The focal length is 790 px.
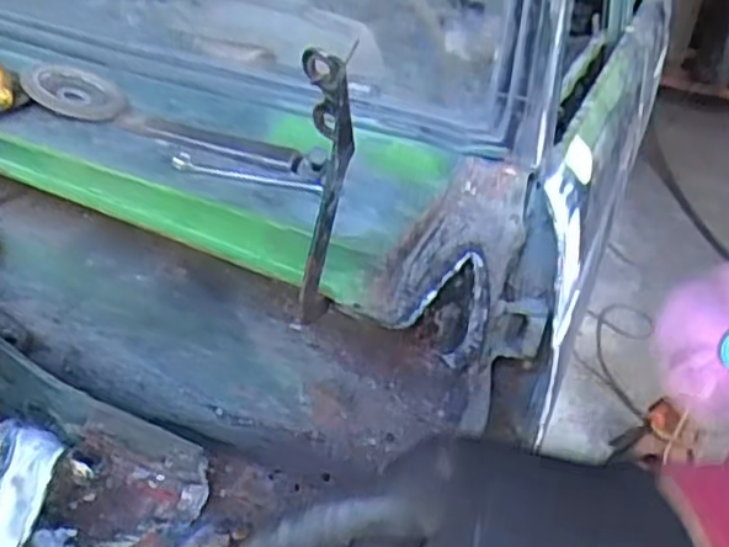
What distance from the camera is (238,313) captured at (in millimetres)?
663

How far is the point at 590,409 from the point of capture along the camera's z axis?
214.7 cm

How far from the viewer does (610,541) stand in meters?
0.286

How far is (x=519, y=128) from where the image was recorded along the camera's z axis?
703 mm

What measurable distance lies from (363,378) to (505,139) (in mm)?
240

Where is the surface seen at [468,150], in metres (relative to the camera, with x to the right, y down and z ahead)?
(0.090, -0.106, 0.687)

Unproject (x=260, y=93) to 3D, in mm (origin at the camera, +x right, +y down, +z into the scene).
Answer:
(-88, -152, 666)

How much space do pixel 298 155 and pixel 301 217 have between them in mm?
81

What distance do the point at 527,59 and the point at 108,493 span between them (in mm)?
520

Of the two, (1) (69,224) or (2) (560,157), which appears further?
(2) (560,157)

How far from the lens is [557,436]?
6.744 ft

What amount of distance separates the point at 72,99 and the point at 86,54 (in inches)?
2.71

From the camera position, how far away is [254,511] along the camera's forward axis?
0.443 metres

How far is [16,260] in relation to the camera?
61.9cm

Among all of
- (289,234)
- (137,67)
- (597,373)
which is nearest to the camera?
(289,234)

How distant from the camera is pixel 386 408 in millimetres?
628

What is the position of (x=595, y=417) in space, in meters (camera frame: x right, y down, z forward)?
(0.616, 0.383, 2.130)

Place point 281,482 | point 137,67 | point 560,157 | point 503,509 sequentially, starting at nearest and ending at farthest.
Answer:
point 503,509
point 281,482
point 137,67
point 560,157

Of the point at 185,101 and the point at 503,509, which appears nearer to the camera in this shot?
the point at 503,509

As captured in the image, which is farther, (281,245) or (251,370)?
(251,370)

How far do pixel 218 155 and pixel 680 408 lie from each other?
1.476 m

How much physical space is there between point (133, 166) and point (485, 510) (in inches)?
15.25

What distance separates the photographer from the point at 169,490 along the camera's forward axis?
0.446m
